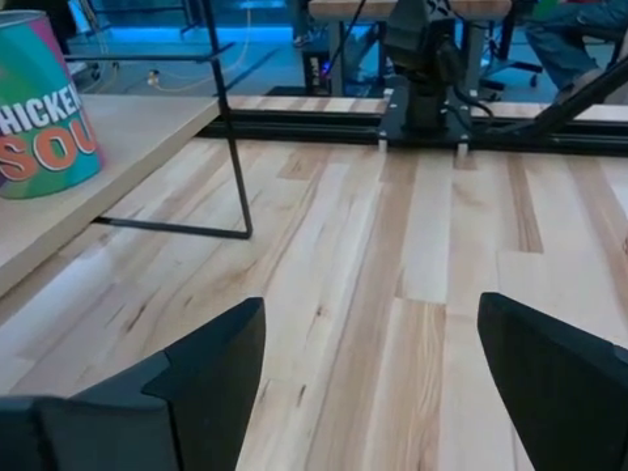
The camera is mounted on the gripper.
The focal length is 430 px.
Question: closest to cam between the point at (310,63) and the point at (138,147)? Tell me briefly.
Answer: The point at (138,147) is in front.

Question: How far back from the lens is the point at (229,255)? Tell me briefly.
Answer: 43.0 centimeters or so.

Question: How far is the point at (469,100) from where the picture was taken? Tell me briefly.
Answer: Roughly 60.1 centimeters from the viewpoint.

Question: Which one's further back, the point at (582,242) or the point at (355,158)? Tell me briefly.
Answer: Probably the point at (355,158).

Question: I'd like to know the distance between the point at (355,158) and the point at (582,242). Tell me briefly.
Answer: Looks like 29.6 centimeters.

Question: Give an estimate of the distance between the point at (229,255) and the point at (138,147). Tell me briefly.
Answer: Around 16.4 centimeters, point to point.

